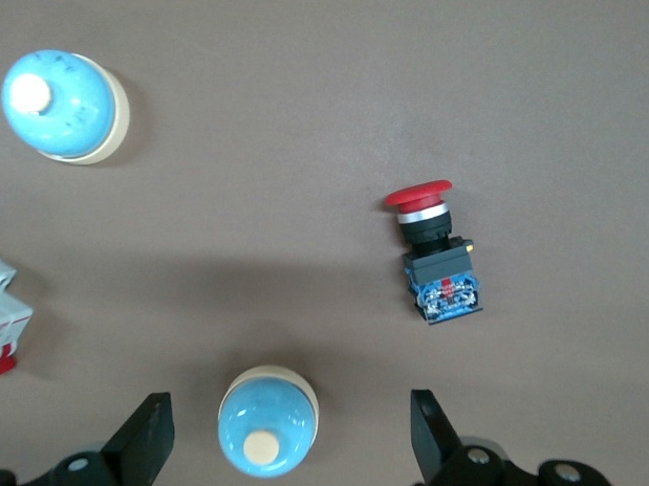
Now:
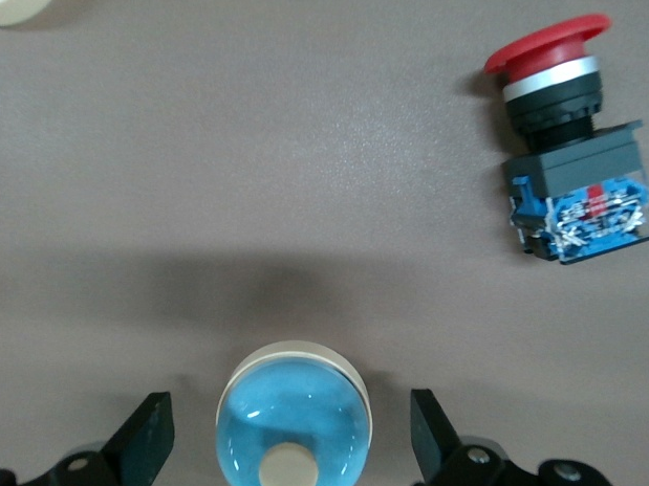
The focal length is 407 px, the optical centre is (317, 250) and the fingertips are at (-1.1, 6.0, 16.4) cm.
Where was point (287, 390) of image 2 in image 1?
[263, 398]
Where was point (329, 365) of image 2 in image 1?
[290, 382]
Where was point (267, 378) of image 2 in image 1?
[251, 391]
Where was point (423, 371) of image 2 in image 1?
[353, 385]
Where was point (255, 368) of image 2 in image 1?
[244, 383]
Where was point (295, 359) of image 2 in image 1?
[268, 379]
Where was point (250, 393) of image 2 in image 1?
[240, 399]
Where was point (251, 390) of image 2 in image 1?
[241, 397]
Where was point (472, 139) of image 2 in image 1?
[382, 239]
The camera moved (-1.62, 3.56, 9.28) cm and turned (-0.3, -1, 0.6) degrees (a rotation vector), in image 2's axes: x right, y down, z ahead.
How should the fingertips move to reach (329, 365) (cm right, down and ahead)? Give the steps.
Match in image 1: (290, 382)
Lens distortion: small
Corrected for the turn = (290, 382) rotated by (0.3, 1, -0.6) degrees = (299, 380)
Parallax in x = 299 - 329 = -30 px
Pixels from centre = 299 - 317 = -18 px
Depth = (focal length × move right - pixels from centre × move ahead) / parallax = (407 × (-1.62) - (-18) × 9.28) / (-30) = (-659.34 - (-167.04)) / (-30) = -492.3 / (-30) = 16.4 cm
Right of the camera = (x - centre x) × depth / focal length = (329 - 317) × 16.4 / 407 = 0.5 cm
Down from the camera = (y - centre y) × depth / focal length = (365 - 250) × 16.4 / 407 = 4.6 cm
From the fingertips = (right, down, depth) - fingertips = (0.5, 4.6, 16.4) - (-1.1, 6.0, 16.4) = (1.6, -1.4, 0.0) cm
Between the fingers? maybe
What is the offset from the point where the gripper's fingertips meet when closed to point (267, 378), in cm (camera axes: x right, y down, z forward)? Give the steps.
Match in image 1: (251, 391)
Lens distortion: small
Corrected for the turn = (251, 391) rotated by (0.3, 1, -0.6) degrees = (260, 389)
Parallax in y = 389 - 378 = 11 px
Pixels from centre = 389 - 250 = 139 px
Depth = (focal length × move down - pixels from centre × move ahead) / parallax = (407 × 3.56 - 139 × 9.28) / 11 = (1448.92 - 1289.92) / 11 = 159 / 11 = 14.5 cm
Right of the camera = (x - centre x) × depth / focal length = (267 - 317) × 14.5 / 407 = -1.8 cm
Down from the camera = (y - centre y) × depth / focal length = (378 - 250) × 14.5 / 407 = 4.6 cm
From the fingertips = (right, down, depth) - fingertips = (-1.8, 4.6, 14.5) - (-1.1, 6.0, 16.4) = (-0.7, -1.4, -1.9) cm
Between the fingers? maybe
